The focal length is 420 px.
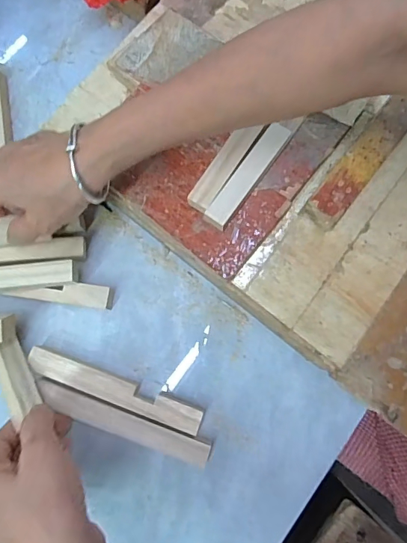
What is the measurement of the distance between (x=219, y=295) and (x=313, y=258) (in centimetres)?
8.9

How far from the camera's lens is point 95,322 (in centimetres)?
38.2

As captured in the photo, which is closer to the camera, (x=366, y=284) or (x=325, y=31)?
(x=325, y=31)

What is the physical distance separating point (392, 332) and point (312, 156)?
0.520 ft

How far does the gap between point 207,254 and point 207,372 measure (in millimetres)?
109

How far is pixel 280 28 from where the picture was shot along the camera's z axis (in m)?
0.23

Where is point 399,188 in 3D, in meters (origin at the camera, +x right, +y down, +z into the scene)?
(0.163, -0.072, 0.344)

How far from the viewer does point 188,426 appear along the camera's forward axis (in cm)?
35.2

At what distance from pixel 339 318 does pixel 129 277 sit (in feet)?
0.60

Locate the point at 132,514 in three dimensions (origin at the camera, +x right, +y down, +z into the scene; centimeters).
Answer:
(-5.5, 18.5, 36.3)

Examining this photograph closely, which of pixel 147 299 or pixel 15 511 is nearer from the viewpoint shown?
pixel 15 511

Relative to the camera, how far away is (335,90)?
0.790 feet

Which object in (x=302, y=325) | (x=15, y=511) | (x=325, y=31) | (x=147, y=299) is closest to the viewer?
(x=325, y=31)

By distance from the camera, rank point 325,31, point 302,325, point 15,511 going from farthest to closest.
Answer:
point 302,325 → point 15,511 → point 325,31

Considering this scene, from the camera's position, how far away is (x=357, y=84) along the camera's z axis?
23.9 centimetres

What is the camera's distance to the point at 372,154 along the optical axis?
333 mm

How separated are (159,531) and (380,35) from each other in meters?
0.38

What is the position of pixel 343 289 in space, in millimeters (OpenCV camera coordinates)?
(112, 10, 338)

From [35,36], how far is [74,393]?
0.37 meters

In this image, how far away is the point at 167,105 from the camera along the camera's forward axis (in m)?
0.25

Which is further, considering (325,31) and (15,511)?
(15,511)

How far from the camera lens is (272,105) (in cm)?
24.7

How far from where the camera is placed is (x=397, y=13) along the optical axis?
205mm
